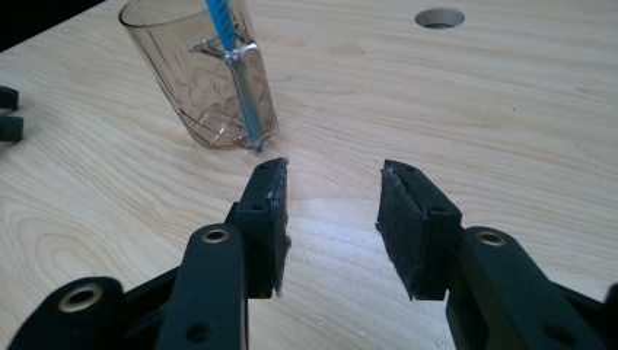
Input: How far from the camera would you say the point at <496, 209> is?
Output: 181 mm
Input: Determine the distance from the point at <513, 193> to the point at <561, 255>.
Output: 41 mm
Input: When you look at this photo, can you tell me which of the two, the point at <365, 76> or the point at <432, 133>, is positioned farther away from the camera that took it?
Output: the point at <365, 76>
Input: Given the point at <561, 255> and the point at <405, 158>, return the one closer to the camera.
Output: the point at <561, 255>
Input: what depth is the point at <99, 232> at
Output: 212 mm
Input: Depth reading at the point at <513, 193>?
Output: 186 mm
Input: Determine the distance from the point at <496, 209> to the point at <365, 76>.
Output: 161 mm
